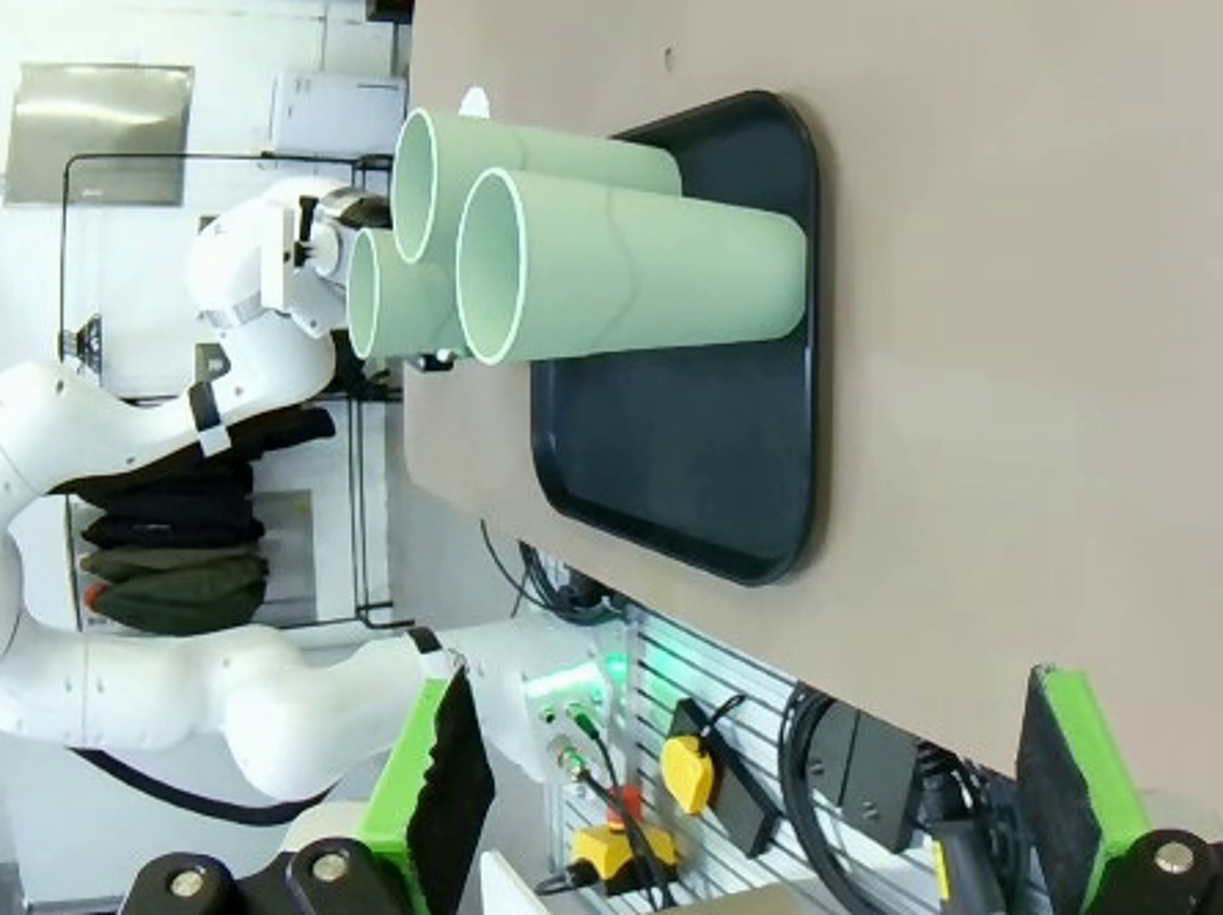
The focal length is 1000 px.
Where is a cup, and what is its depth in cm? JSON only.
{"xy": [573, 267], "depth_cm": 40.8}
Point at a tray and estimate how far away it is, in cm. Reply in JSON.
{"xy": [677, 452], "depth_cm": 61.2}
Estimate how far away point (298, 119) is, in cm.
369.5
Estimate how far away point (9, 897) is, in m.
3.39
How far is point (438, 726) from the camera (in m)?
0.12
